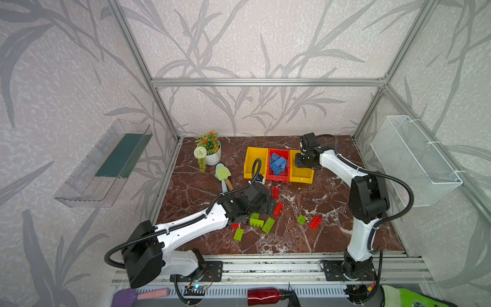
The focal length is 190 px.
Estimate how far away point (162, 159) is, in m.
1.127
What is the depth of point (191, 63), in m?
0.902
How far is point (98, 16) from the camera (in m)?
0.672
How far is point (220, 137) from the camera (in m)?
1.242
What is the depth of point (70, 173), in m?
0.573
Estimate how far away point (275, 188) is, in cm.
99.5
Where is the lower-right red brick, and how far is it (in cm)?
(315, 222), 86.0 cm
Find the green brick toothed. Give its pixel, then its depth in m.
(257, 223), 0.855 m
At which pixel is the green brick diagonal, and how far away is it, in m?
(268, 225), 0.850 m
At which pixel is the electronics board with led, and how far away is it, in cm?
(198, 288), 71.9 cm
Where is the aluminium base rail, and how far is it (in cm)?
(245, 269), 76.7 cm
